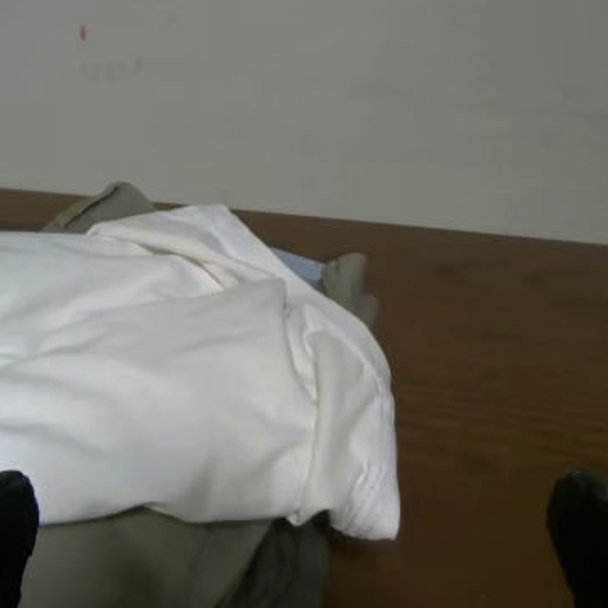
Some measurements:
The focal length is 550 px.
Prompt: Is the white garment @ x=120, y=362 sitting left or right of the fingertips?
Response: left

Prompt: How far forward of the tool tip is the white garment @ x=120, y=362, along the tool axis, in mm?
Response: 111

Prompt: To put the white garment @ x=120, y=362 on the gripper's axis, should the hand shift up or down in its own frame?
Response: down

